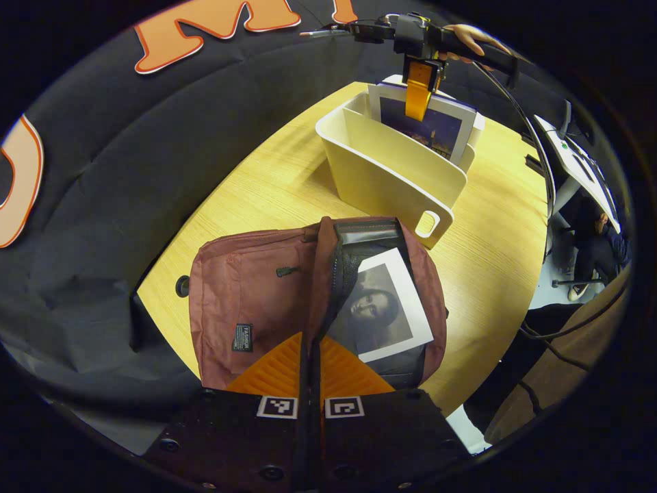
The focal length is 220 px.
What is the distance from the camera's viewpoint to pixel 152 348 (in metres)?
0.342

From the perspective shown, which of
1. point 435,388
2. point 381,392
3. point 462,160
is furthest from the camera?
point 462,160

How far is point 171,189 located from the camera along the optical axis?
0.359 m

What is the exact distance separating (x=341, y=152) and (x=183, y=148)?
0.309m

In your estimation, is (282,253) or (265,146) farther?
(265,146)

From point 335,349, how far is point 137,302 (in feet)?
1.964

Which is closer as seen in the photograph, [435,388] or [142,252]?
[435,388]

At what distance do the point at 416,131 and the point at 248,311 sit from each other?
16.53 inches

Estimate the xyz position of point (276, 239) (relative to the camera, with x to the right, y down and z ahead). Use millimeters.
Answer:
(-82, -12, 340)

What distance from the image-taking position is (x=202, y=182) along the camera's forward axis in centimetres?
43.5

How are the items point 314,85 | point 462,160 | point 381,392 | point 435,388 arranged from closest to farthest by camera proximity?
point 381,392 → point 435,388 → point 462,160 → point 314,85

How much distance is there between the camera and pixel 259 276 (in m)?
0.329

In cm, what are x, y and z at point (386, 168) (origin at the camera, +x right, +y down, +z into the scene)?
(7.8, -11.6, 26.5)

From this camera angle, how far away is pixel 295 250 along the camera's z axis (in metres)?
0.338

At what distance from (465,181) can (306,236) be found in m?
0.274

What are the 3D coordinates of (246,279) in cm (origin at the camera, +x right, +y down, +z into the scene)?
(-13.1, 5.9, 32.8)

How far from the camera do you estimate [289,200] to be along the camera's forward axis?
46.4 centimetres

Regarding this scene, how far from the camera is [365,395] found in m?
0.068

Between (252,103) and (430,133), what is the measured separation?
0.382 metres

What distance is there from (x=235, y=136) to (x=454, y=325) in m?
0.637

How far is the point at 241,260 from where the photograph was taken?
33.4cm

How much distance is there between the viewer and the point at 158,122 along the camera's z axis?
0.229m
